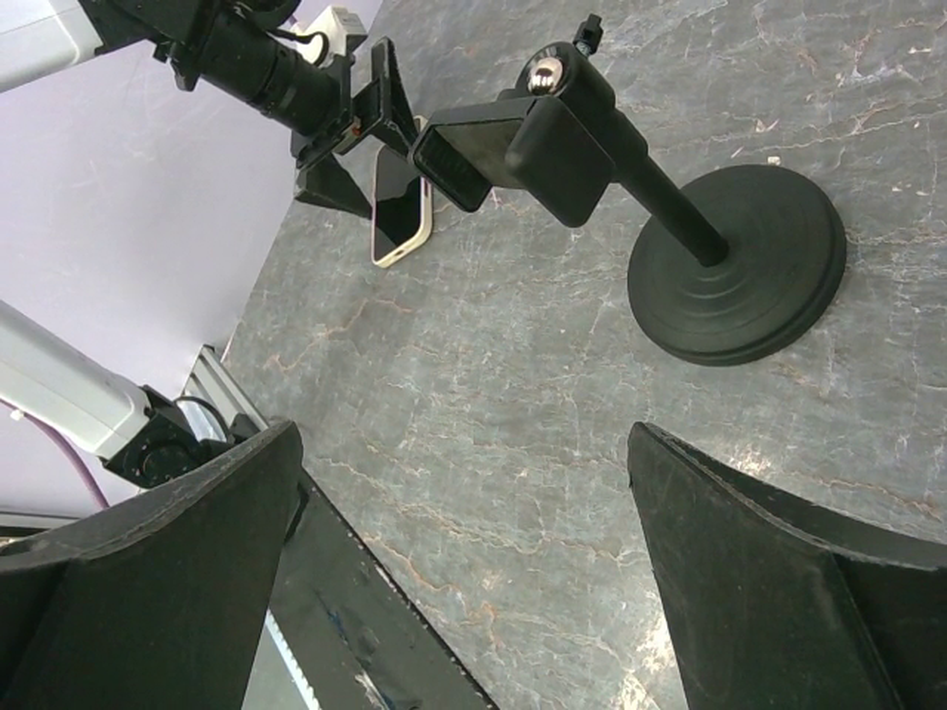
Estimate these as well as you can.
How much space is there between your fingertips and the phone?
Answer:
It's 43.3cm.
